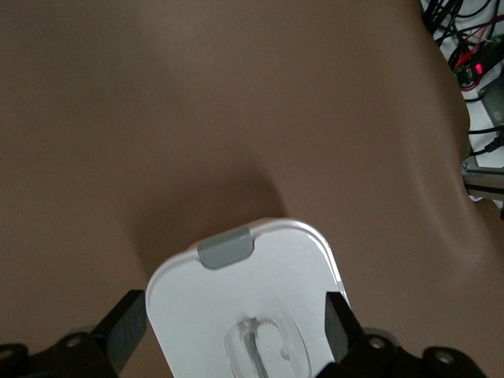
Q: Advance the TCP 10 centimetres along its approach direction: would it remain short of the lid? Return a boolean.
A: true
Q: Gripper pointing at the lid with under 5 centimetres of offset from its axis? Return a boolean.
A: false
